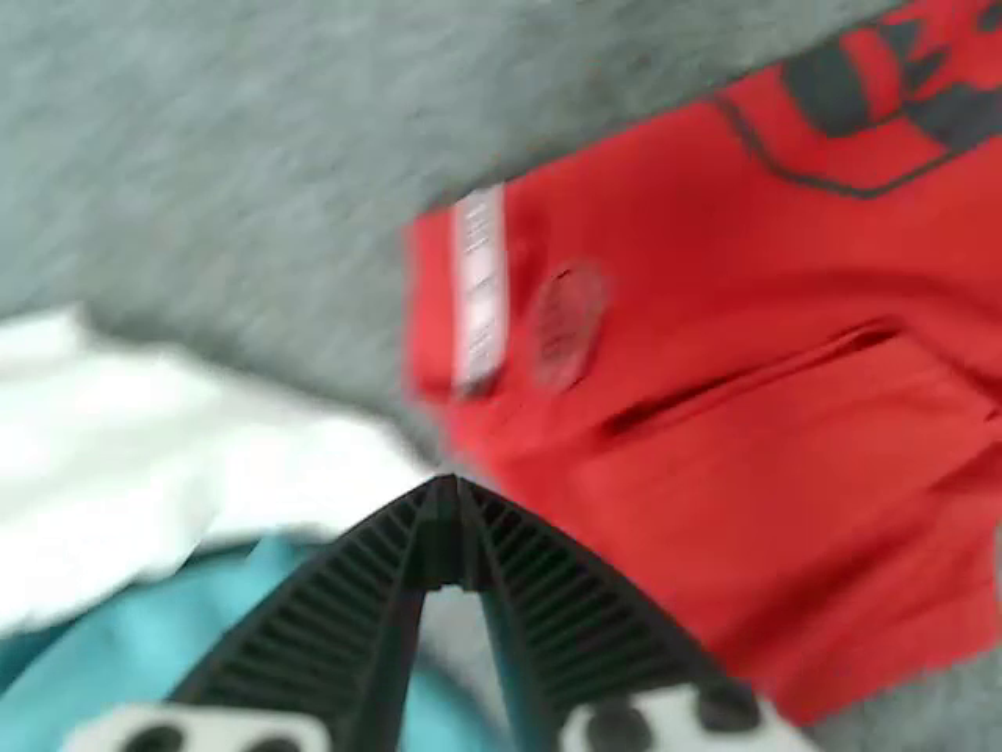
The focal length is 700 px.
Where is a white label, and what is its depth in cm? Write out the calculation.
Pixel: (478, 290)
Opposite edges: (478, 190), (482, 392)
Span in the image = √((482 − 478)² + (392 − 190)²) = 202 px
Real span ≈ 5.7 cm
Depth = focal length × real span ÷ span in the image = 700 × 5.7 ÷ 202 = 19.8 cm
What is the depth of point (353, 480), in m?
0.215
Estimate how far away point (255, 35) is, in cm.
22.1
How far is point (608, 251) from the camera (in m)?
0.198
